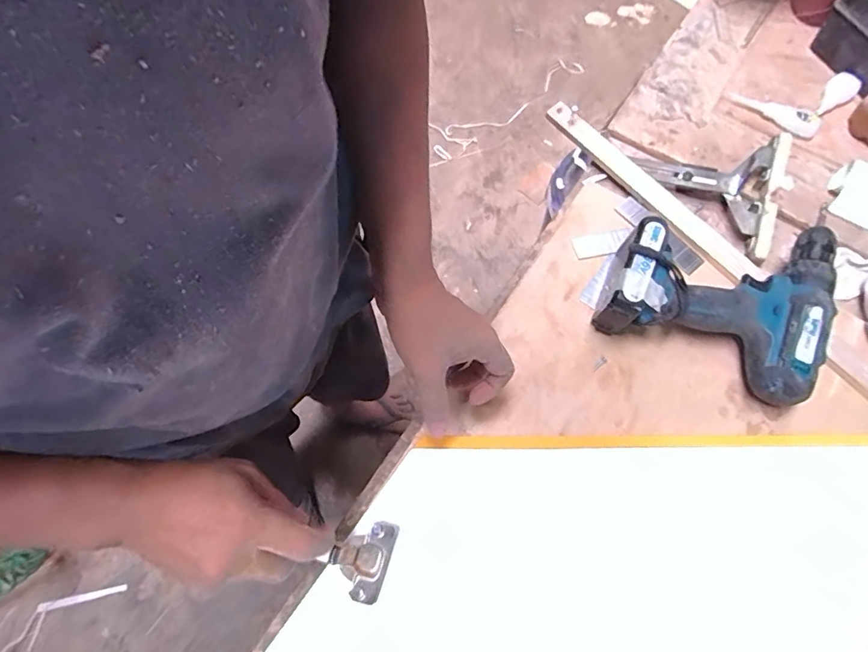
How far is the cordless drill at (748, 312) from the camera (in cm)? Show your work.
Opposite edges: (594, 312), (837, 312)
Physical span ≈ 24.4 cm
Apparent span = 837 - 594 = 243 px
Focal length ≈ 480 px
Depth = focal length · physical span / apparent span = 480 · 24.4 / 243 = 48.2 cm
